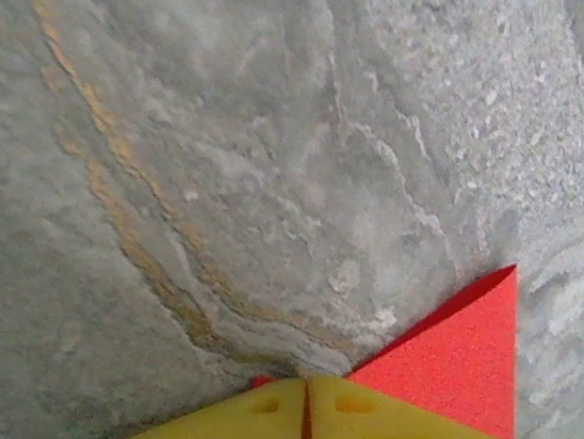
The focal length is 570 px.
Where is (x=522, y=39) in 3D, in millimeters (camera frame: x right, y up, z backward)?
(48, 37, -116)

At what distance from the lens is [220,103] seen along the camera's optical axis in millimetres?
73

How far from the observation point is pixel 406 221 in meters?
0.104

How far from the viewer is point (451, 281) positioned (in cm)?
11.8

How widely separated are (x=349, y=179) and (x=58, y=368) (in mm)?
50

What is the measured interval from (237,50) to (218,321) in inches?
1.47

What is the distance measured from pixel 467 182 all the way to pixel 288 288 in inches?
1.87

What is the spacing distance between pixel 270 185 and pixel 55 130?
0.031 meters

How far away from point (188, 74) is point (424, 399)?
83 millimetres

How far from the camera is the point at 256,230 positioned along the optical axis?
0.268 ft

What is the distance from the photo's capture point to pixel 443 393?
122mm

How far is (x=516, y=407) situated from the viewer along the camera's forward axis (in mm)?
154

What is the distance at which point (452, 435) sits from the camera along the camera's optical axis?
70 mm

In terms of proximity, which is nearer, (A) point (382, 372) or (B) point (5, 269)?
(B) point (5, 269)

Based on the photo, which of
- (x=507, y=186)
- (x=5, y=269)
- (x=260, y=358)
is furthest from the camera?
(x=507, y=186)

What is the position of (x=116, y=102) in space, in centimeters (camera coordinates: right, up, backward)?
(-2.0, 1.3, -6.4)

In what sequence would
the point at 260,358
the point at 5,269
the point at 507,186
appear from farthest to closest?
the point at 507,186, the point at 260,358, the point at 5,269

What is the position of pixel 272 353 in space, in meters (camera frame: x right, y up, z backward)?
(-0.003, -0.021, -0.090)

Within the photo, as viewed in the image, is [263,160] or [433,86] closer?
[263,160]

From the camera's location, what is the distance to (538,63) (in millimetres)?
122

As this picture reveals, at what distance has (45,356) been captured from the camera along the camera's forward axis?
6.6 centimetres

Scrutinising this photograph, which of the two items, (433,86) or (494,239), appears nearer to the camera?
(433,86)
